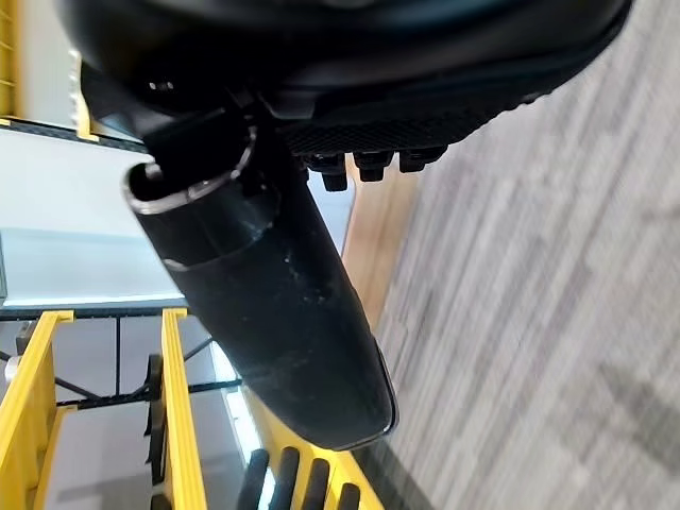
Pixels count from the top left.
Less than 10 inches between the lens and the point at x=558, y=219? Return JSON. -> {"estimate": false}
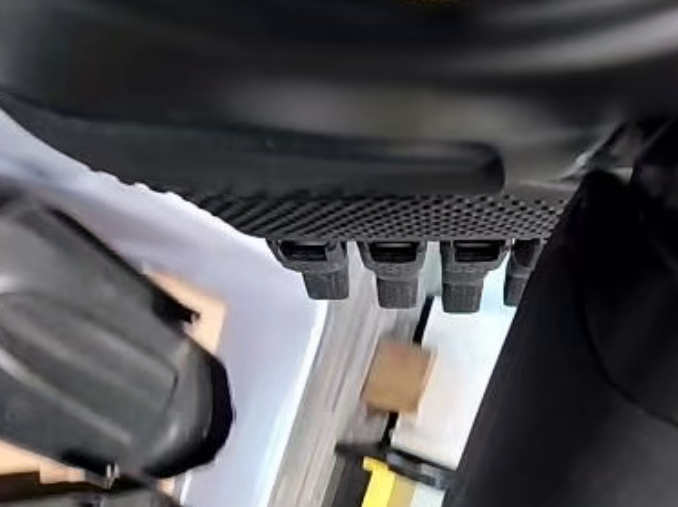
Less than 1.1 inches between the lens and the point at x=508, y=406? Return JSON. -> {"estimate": false}
